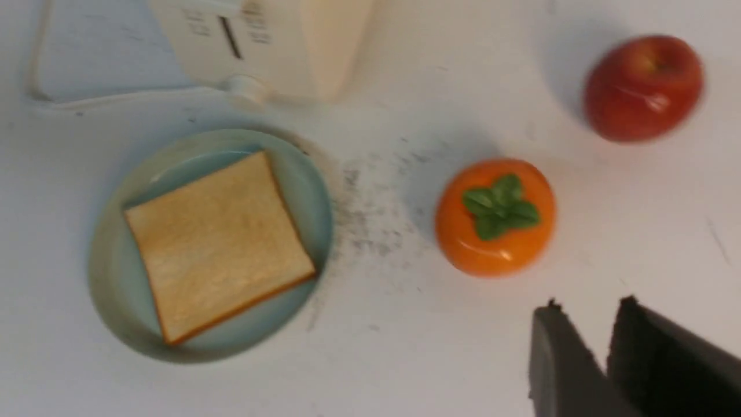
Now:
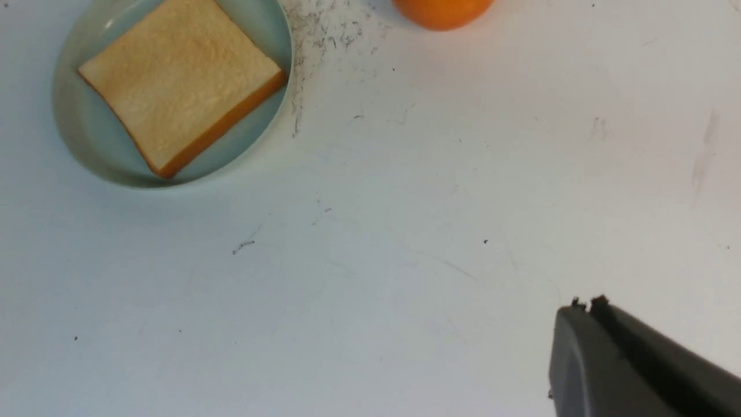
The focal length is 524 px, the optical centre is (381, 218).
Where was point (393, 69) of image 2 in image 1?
[420, 292]
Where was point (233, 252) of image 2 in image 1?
out of view
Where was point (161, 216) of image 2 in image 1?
[158, 374]
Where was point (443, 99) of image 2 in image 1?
[459, 340]
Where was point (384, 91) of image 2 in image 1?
[405, 312]
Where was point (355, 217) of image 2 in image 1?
out of view
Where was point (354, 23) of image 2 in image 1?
[396, 233]
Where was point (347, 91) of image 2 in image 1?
[371, 299]
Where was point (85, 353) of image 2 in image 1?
out of view
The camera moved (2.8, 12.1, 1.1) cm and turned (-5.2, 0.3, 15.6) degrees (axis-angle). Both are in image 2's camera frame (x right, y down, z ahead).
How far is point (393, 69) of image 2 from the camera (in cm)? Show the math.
Match in image 1: (420, 292)
Lens distortion: small
With the camera's turn undone = (420, 292) rotated by (5.2, -0.3, -15.6) degrees = (429, 232)
Parallax in y = 232 - 69 = 163 px
Pixels from centre = 232 - 218 = 14 px
Depth = (focal length * move down - pixels from centre * move ahead) / parallax = (524 * 12.1 - 14 * 1.1) / 163 = (6340.4 - 15.4) / 163 = 6325 / 163 = 38.8 cm
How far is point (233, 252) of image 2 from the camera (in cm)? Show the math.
Match in image 1: out of view, so can't triangulate
Estimated depth ≈ 37.1 cm
